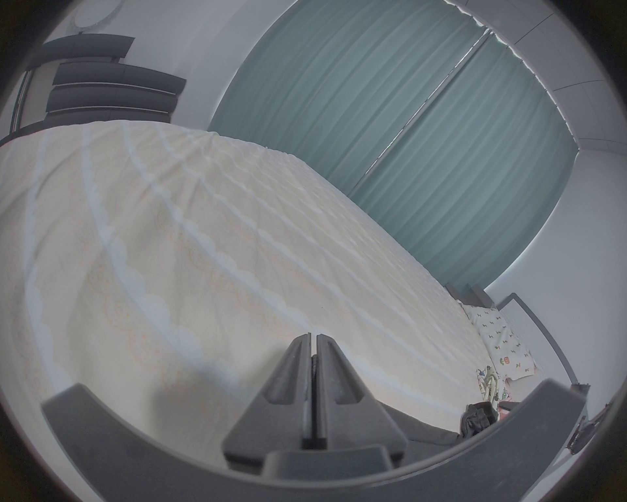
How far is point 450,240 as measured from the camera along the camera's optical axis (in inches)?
47.71

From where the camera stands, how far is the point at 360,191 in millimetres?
1304

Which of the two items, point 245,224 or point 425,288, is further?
point 425,288

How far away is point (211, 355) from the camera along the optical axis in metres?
0.09

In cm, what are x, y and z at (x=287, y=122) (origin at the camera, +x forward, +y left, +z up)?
(127.4, 22.8, 114.4)

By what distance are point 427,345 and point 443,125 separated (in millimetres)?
1526

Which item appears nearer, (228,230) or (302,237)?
(228,230)

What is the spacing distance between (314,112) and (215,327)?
1630 mm

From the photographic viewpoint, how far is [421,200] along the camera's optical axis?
1.18 meters

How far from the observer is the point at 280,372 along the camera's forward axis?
2.38 inches

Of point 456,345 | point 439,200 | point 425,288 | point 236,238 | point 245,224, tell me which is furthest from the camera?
point 439,200

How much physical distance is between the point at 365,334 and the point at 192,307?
0.19m

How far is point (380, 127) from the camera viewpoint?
3.529ft

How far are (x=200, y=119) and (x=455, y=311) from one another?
2753mm

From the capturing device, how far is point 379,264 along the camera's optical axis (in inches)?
16.51

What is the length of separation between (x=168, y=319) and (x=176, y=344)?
0.02m

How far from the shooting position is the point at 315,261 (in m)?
0.24

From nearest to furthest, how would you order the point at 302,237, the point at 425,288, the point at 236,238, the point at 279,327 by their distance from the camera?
1. the point at 279,327
2. the point at 236,238
3. the point at 302,237
4. the point at 425,288

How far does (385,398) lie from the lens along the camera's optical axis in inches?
5.16

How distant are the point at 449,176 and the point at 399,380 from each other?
4.930 feet

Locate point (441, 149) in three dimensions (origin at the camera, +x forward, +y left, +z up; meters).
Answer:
(0.985, -0.989, 0.778)

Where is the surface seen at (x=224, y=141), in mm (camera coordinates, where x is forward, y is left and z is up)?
(397, 253, 313)
